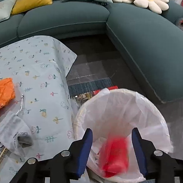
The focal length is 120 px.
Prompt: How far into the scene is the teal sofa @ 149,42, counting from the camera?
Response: 0.51 m

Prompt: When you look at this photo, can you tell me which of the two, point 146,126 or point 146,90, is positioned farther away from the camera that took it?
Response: point 146,90

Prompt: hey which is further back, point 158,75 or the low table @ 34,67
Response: point 158,75

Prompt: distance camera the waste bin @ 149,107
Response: 0.31 m

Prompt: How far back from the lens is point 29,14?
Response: 0.69 m

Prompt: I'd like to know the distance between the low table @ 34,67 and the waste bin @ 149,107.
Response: 0.35 m

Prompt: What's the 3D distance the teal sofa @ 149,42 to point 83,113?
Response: 0.49 m

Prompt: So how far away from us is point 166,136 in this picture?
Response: 0.25 m

